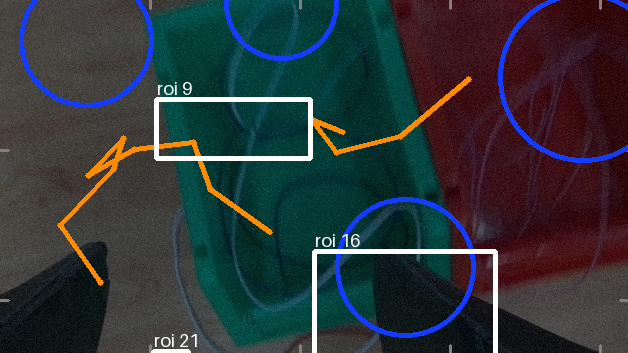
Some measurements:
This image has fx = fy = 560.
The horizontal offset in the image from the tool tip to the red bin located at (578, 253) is 16.7 centimeters right.
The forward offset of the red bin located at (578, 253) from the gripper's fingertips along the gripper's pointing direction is 7.4 centimeters.
